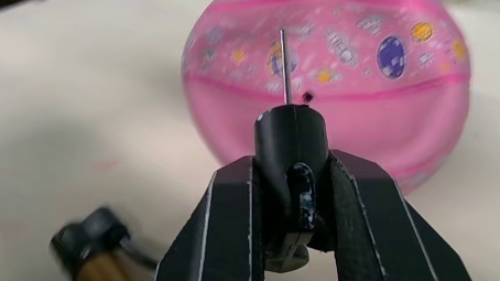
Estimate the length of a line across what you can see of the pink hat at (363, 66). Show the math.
Real size ≈ 16.0 cm
Edges: (189, 38), (468, 83)
Size in the image = √((468 − 189)² + (83 − 38)²) = 283 px
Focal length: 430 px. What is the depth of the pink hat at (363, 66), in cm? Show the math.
Distance from the camera = focal length × real size / size in the image = 430 × 16.0 / 283 = 24.3 cm
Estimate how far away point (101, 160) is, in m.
0.35
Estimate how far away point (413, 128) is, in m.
0.21
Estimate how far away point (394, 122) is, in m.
0.22
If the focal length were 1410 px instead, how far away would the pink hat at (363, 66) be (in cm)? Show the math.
Distance from the camera = focal length × real size / size in the image = 1410 × 16.0 / 283 = 79.7 cm
